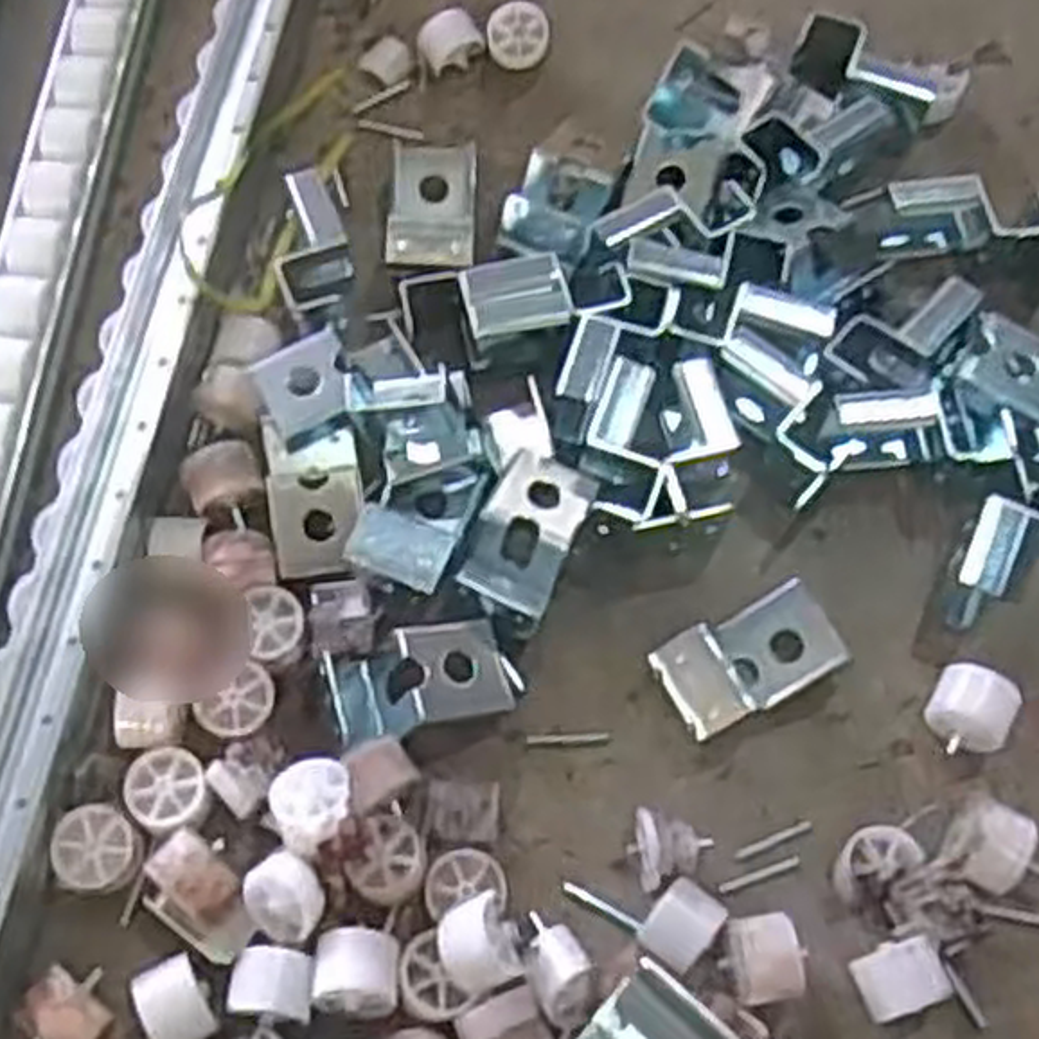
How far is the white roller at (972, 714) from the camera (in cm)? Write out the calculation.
Edges: (983, 665), (947, 751)
Physical size ≈ 4.2 cm
Apparent size = sqrt((983 - 947)^2 + (751 - 665)^2) = 93 px
Focal length ≈ 1320 px
Depth = focal length * physical size / apparent size = 1320 * 4.2 / 93 = 59.6 cm
